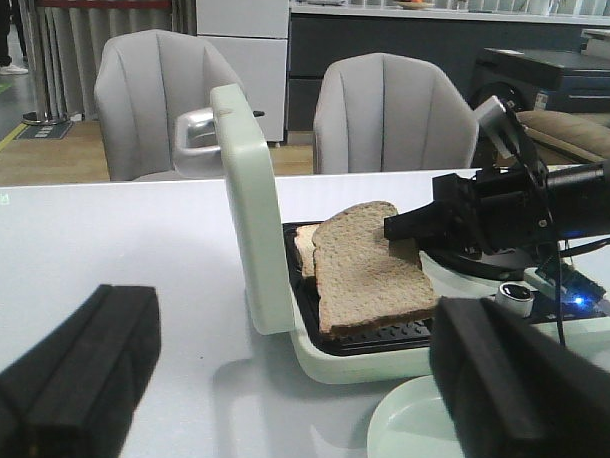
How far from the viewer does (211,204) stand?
0.81 m

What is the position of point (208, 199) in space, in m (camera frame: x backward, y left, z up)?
(-0.830, 0.164, 0.050)

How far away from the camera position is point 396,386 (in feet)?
1.52

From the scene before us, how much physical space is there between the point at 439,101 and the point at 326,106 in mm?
334

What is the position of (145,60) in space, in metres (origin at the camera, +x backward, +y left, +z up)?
(-1.583, 0.520, 0.549)

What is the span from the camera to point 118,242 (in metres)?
0.69

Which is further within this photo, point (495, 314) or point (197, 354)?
point (197, 354)

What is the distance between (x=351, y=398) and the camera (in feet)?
1.49

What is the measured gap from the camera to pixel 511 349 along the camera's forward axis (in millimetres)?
87

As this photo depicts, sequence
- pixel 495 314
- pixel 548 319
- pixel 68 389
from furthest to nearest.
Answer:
pixel 548 319, pixel 495 314, pixel 68 389

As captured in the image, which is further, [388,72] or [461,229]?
[388,72]

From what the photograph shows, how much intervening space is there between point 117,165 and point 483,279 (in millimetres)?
1314

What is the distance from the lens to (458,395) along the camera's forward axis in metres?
0.09

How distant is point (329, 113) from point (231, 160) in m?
1.04

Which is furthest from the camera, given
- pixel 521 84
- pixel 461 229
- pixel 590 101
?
pixel 521 84

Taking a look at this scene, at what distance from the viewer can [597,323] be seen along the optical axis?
0.48 meters

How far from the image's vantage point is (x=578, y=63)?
214.5cm

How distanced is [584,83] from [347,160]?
1275 millimetres

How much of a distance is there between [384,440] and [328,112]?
1039mm

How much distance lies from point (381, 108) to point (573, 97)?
3.647 ft

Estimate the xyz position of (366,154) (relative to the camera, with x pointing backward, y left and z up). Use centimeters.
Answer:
(-144.2, -18.2, 22.0)

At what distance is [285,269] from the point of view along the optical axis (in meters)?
0.36

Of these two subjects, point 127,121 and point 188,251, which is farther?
point 127,121
